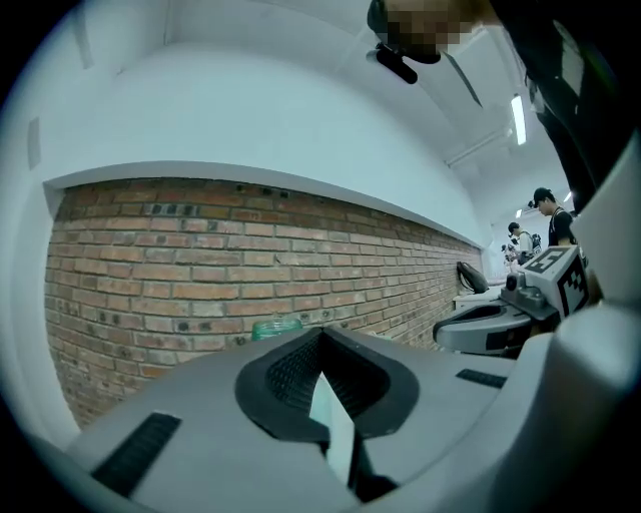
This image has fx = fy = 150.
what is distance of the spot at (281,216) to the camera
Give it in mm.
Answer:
609 millimetres.
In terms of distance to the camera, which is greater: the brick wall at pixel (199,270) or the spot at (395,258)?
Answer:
The spot at (395,258).
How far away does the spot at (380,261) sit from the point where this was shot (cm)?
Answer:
81.3 centimetres.
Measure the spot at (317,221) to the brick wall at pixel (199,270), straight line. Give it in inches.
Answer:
20.1 inches.
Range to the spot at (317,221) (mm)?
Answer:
682 millimetres.
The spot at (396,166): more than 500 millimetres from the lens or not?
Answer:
Yes.
